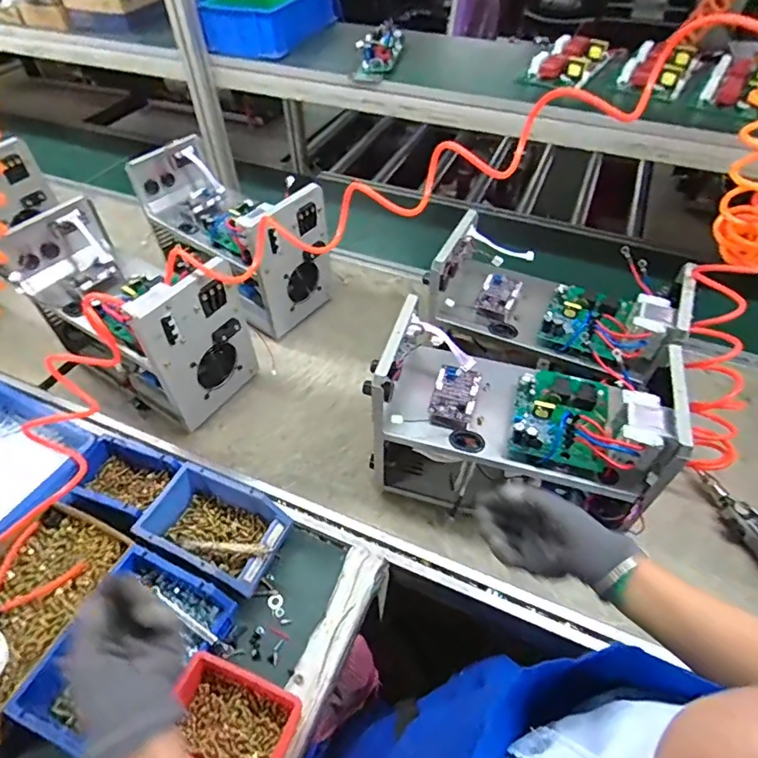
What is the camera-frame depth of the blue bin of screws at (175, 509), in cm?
70.8
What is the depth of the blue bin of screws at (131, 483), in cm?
76.6
